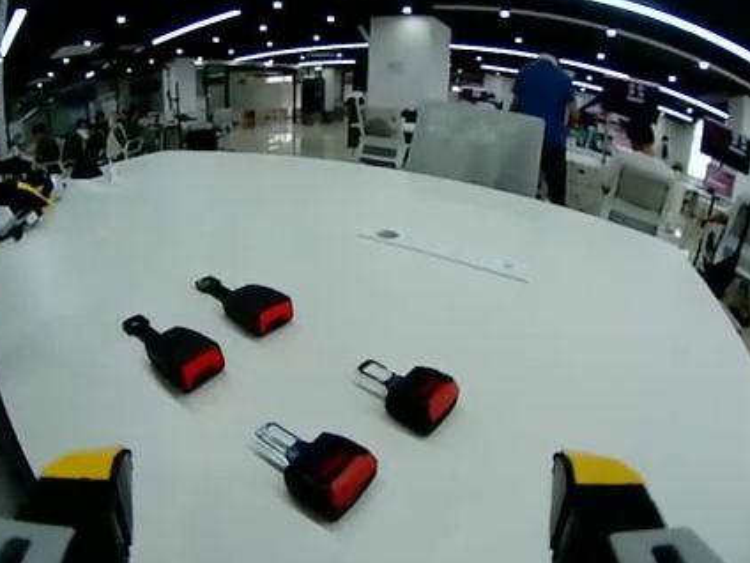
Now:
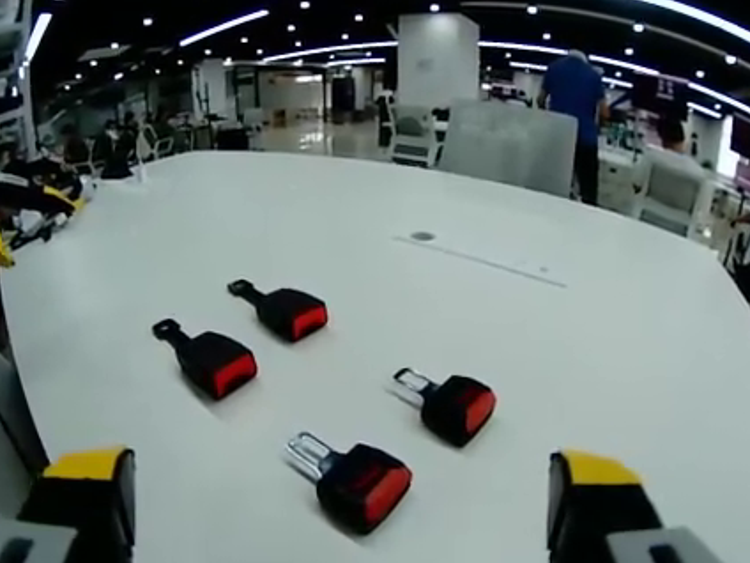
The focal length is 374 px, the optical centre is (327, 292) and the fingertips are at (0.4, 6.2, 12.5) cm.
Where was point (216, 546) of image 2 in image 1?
[189, 535]
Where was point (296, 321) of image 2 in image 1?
[262, 316]
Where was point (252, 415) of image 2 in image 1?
[220, 406]
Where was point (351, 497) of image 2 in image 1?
[318, 484]
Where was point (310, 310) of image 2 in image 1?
[276, 306]
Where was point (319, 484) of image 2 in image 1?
[286, 472]
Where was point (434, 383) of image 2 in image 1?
[397, 374]
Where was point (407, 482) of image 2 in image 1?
[373, 469]
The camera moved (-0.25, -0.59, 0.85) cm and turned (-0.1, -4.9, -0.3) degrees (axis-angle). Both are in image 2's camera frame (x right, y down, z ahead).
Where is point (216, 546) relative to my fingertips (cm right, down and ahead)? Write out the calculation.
In image 1: (189, 535)
Lens distortion: too large to triangulate
Estimated depth ~ 18.8 cm
Right of the camera ~ -6.9 cm
Down from the camera ~ 15.9 cm
From the fingertips = (right, down, depth) - fingertips = (-6.9, 15.9, 18.8) - (0.4, 6.2, 12.5) = (-7.3, 9.7, 6.3) cm
Would closing now pinch that exact spot? no
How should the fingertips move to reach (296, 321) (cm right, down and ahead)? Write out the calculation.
In image 1: (262, 316)
Lens distortion: small
Without the rotation = (262, 316) rotated by (0.1, 4.9, 0.3) degrees = (294, 315)
Shift in y = 315 - 321 = -6 px, too small to triangulate
Estimated depth ~ 36.6 cm
Right of the camera = (x - centre x) * depth / focal length = (296 - 327) * 36.6 / 374 = -3.0 cm
Down from the camera = (y - centre y) * depth / focal length = (321 - 292) * 36.6 / 374 = 2.8 cm
From the fingertips = (right, down, depth) - fingertips = (-3.0, 2.8, 36.6) - (0.4, 6.2, 12.5) = (-3.4, -3.4, 24.1) cm
Would closing now pinch that exact spot? no
